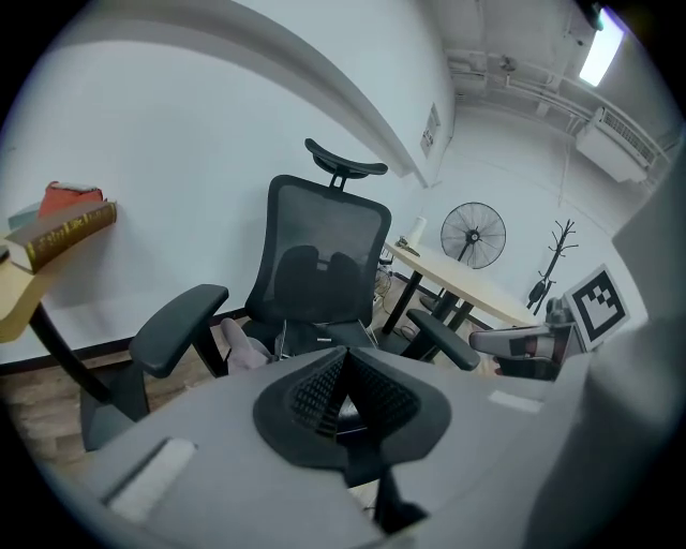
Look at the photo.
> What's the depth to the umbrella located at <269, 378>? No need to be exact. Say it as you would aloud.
No umbrella in view.
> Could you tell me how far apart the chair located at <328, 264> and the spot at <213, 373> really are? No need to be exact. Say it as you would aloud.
Nineteen inches.
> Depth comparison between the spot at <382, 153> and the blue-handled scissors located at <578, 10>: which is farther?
Can't see any blue-handled scissors.
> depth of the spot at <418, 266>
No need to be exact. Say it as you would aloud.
Twenty-one inches.
